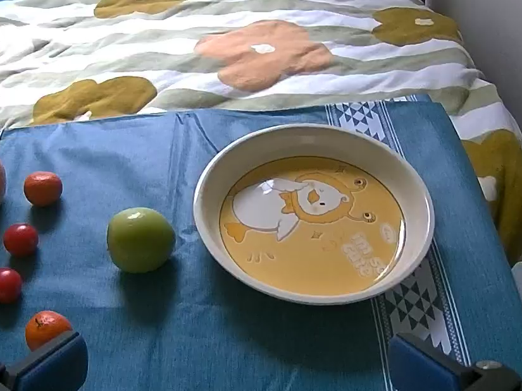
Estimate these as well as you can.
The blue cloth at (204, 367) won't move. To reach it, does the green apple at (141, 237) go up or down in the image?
down

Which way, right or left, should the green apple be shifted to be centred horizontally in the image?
right

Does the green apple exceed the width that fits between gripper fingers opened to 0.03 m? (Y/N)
Y

